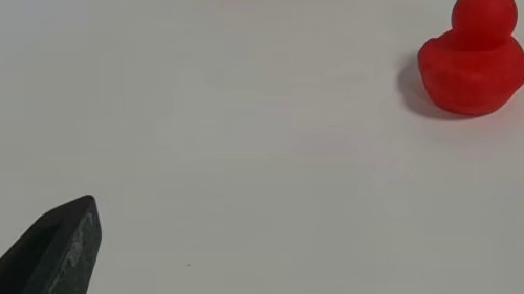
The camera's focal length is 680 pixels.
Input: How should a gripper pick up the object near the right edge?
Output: Gently, around its wide body.
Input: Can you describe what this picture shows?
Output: A red toy that looks like a rubber duck sits at the upper right of a plain white surface, with a dark gripper finger at the lower left.
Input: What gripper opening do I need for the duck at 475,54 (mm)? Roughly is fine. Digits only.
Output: 47
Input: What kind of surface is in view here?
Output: It is a plain, smooth, whitish surface.
